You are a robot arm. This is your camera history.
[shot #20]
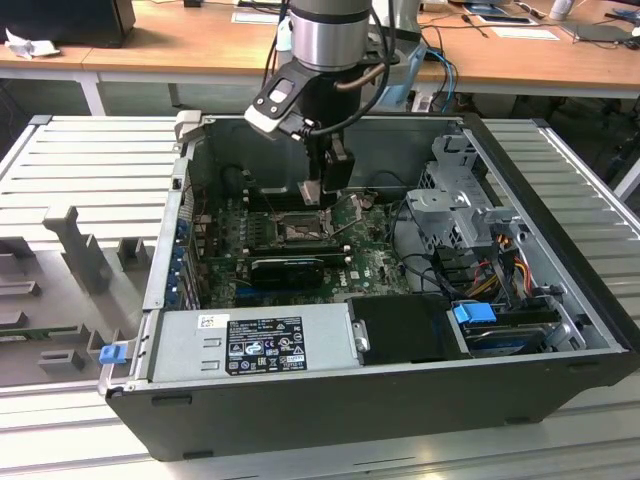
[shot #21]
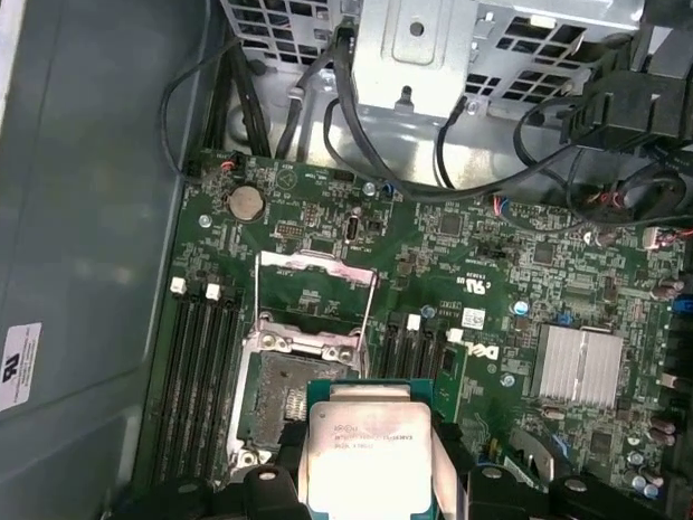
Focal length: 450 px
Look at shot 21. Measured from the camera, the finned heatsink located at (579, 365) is 253 millimeters away.
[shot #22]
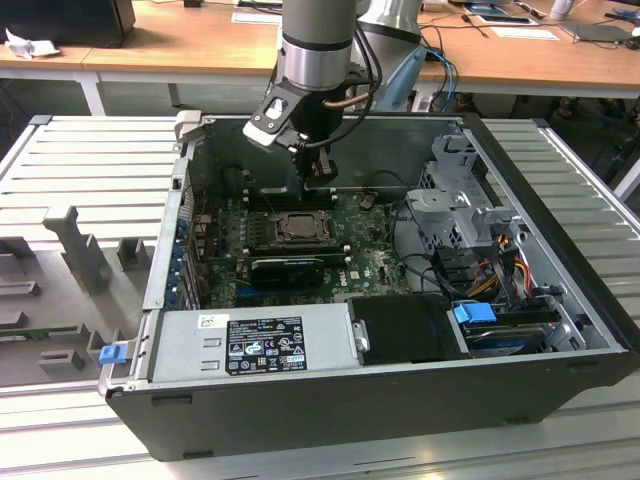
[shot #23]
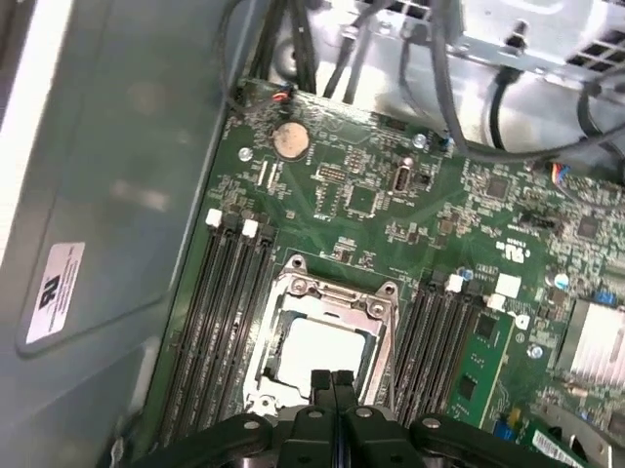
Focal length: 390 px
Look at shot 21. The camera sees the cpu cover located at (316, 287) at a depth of 266 millimeters.
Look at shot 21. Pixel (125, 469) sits 258 millimeters from the camera.
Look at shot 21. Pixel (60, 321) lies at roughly 176 millimeters from the camera.
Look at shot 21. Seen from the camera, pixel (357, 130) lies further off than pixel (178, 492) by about 109 millimeters.
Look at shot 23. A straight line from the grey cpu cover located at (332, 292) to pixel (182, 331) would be 90 millimeters long.
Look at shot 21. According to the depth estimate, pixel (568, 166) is 271 millimeters from the camera.
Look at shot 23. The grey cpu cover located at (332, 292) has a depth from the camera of 220 millimeters.
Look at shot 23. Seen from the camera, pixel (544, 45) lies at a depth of 142 millimeters.
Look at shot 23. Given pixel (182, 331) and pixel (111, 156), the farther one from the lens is pixel (182, 331).
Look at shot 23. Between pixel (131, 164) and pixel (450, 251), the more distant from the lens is pixel (450, 251).
